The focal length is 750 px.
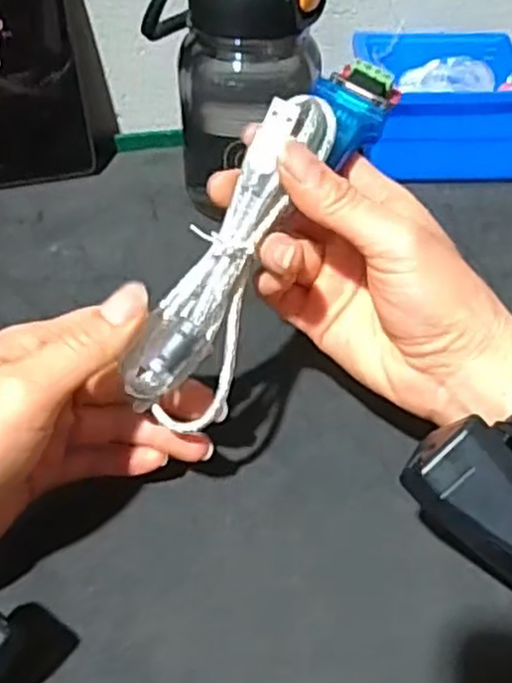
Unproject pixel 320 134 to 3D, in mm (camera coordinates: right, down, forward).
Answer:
(26, -83, 304)

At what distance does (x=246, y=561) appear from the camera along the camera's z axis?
31.0 cm

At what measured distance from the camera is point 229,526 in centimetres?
32.2

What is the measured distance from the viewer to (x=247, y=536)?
318 mm

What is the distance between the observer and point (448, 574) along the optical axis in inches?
11.98

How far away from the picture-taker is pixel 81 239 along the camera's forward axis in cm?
48.7

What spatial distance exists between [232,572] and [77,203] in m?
0.305

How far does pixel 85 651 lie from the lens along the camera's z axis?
0.278 m

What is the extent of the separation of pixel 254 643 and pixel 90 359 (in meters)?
0.124

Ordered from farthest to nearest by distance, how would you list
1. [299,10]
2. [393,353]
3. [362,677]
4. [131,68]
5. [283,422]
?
[131,68]
[299,10]
[283,422]
[393,353]
[362,677]

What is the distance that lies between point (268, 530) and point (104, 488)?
7.5 cm

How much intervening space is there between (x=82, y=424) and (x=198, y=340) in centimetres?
7.1

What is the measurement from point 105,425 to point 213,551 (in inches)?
2.78

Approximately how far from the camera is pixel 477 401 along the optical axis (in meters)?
0.290

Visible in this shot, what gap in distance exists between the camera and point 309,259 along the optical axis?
0.328 metres

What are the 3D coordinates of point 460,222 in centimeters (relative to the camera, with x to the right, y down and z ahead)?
(13.9, -8.0, 50.6)

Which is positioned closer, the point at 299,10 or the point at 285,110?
the point at 285,110

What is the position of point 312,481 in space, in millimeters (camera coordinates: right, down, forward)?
(26, 64, 340)

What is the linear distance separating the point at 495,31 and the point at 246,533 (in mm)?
459

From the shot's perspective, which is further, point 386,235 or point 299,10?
point 299,10

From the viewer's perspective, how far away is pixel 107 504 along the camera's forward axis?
0.329 m

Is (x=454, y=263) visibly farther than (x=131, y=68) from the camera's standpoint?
No

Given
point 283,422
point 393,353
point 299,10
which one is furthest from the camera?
point 299,10
